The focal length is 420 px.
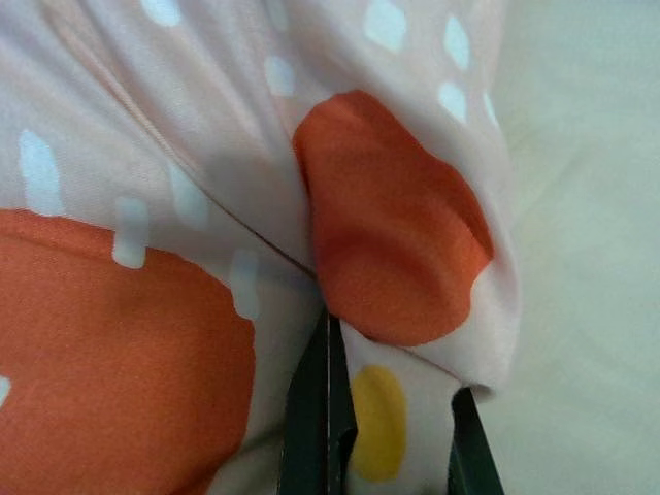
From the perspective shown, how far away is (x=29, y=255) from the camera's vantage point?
75 mm

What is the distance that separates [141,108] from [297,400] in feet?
0.202

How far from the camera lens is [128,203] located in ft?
0.256

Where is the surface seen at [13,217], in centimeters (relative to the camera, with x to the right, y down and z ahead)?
(-5.8, -0.5, 7.5)

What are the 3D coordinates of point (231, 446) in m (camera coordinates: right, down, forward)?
(-0.018, 0.037, 0.076)

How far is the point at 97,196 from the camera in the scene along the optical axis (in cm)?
7.7

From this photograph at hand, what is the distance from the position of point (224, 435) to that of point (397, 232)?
49mm

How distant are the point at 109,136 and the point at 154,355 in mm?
41

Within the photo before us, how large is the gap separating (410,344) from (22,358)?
65 millimetres

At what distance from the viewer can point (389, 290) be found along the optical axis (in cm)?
7.0

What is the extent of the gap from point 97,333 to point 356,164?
0.056m

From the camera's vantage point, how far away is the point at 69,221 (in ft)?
0.253

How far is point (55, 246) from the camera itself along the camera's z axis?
7.6cm

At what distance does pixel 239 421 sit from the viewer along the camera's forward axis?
0.078 m

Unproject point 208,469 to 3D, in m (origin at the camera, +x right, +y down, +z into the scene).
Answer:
(-0.022, 0.040, 0.074)

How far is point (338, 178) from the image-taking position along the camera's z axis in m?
0.076

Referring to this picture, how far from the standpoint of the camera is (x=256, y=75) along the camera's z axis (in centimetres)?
8.1

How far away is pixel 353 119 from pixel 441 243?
0.095 feet
